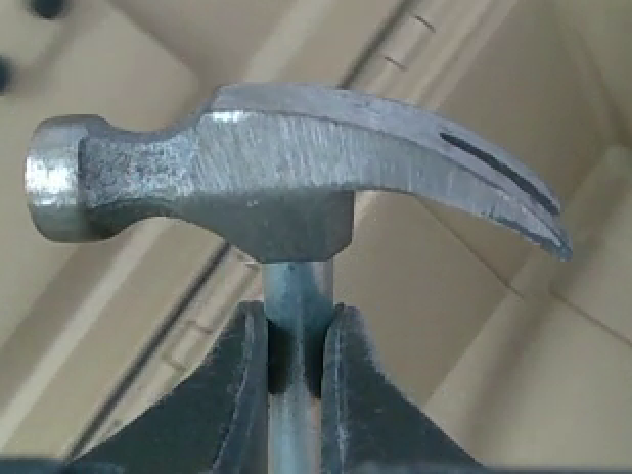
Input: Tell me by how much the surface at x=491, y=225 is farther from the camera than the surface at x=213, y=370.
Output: 27.5 centimetres
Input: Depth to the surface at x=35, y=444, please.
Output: 31.3 centimetres
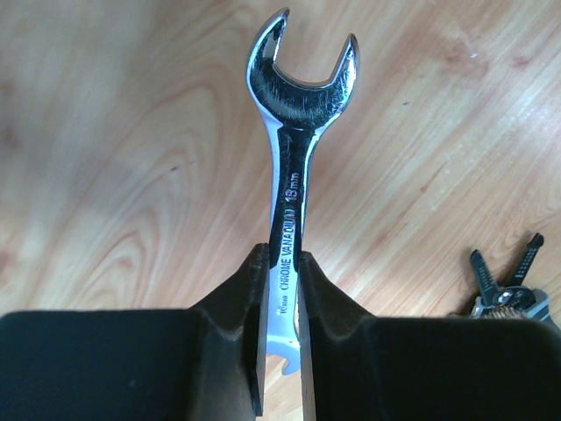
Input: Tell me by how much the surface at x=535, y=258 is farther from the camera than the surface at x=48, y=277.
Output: 5.0 centimetres
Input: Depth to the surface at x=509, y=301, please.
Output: 23.5 centimetres
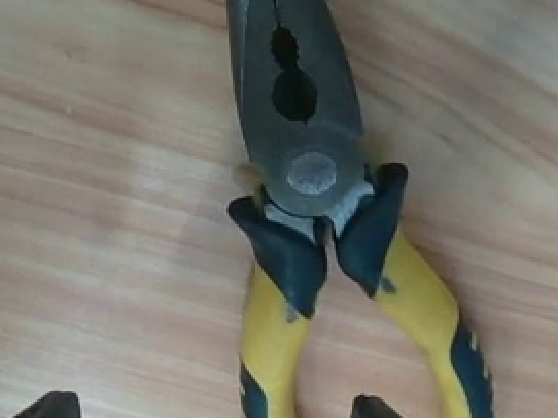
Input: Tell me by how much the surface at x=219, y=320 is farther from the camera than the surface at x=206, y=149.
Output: 2.4 centimetres
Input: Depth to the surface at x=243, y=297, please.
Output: 17.8 centimetres
